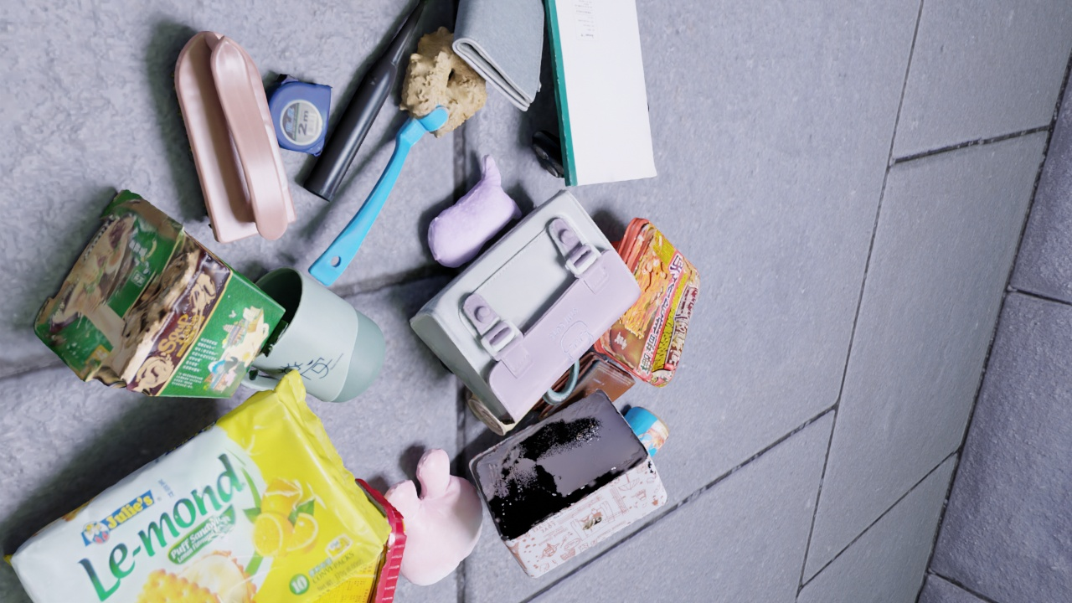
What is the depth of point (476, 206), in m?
0.72
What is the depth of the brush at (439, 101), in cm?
65.8
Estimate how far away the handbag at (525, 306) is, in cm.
76.2
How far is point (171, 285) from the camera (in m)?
0.49
